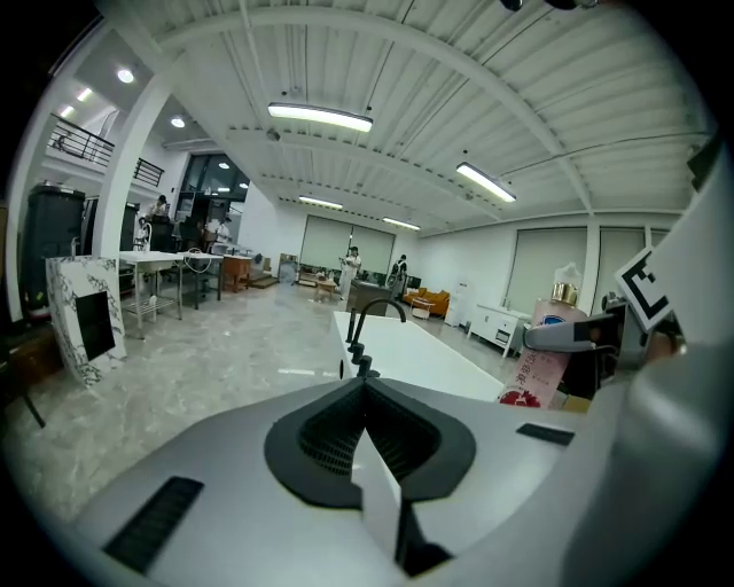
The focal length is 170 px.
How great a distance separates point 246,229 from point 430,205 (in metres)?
5.656

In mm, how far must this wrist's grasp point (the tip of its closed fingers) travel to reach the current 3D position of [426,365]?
810

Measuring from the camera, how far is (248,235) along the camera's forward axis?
191.55 inches

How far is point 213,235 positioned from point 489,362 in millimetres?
8709

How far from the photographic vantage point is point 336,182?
3.869 m

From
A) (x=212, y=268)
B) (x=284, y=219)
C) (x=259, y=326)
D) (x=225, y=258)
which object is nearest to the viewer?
(x=259, y=326)

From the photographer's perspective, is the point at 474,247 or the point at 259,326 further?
the point at 474,247

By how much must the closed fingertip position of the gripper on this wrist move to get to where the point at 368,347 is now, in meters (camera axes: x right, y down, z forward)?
(0.019, 0.224, 0.778)

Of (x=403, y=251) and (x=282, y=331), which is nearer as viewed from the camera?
(x=282, y=331)

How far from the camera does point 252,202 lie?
4.676 meters

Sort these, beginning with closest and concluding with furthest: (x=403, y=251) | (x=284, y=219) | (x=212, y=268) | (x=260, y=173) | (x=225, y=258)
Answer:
(x=212, y=268) → (x=225, y=258) → (x=260, y=173) → (x=284, y=219) → (x=403, y=251)

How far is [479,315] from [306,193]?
5351mm

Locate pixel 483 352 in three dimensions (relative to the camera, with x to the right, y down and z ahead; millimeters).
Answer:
(2157, 1033, 2674)

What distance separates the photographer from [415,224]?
16.549 ft

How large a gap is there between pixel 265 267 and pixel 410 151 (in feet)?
16.532

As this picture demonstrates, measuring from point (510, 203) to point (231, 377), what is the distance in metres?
4.999

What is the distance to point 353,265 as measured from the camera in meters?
4.226

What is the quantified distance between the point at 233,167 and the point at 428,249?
25.355ft

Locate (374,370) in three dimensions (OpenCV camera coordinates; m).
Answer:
(0.036, 0.249, 0.540)

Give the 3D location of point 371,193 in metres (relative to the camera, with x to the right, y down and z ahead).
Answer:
(0.194, -2.684, 4.147)

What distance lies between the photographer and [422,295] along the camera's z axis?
216.16 inches

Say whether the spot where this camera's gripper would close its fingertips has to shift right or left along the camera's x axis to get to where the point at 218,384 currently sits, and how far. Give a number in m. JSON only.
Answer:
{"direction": "left", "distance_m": 1.057}

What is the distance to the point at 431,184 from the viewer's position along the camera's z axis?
105.28 inches

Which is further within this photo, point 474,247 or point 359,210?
point 359,210

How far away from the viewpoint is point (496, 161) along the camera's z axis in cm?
176.1

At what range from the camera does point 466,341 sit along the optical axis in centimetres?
316.6

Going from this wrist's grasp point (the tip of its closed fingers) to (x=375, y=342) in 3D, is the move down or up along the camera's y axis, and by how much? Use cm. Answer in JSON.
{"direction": "down", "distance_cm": 21.9}
